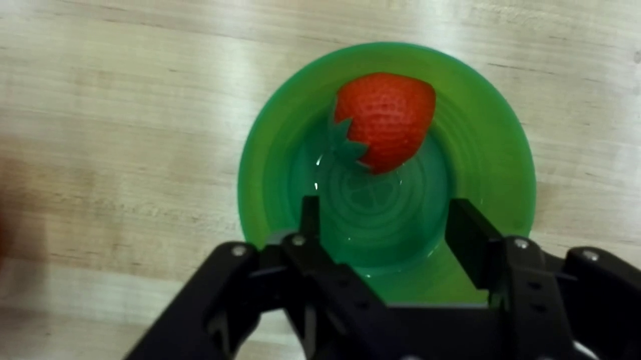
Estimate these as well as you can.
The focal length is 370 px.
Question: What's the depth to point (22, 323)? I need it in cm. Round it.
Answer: 20

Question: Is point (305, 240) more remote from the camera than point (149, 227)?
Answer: No

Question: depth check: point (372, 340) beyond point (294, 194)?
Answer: No

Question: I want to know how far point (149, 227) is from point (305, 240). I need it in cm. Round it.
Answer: 11

